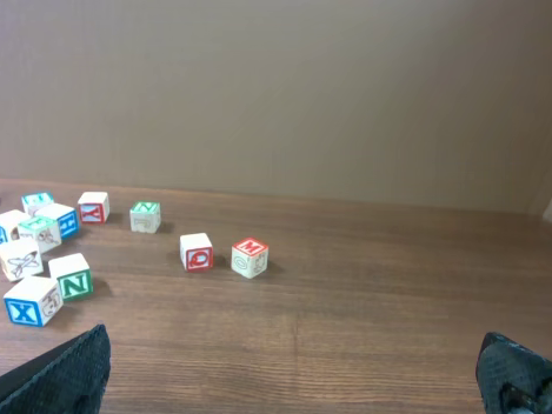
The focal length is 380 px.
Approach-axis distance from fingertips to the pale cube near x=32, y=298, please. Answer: approximately 0.186 metres
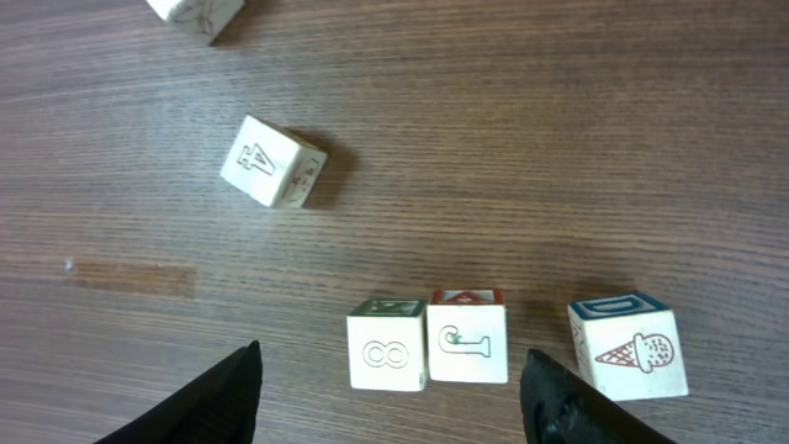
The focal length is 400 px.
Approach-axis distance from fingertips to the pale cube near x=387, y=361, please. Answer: approximately 0.047 metres
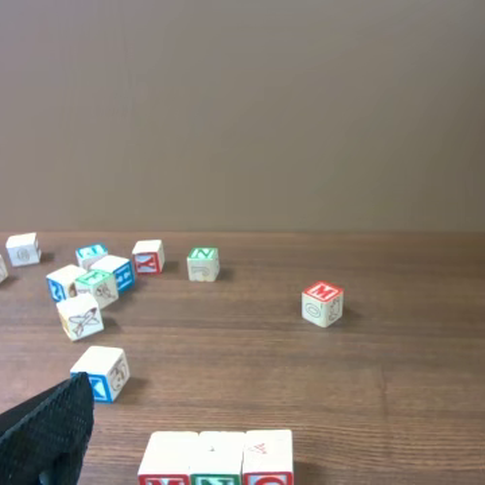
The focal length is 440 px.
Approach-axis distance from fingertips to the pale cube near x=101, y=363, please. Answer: approximately 0.195 metres
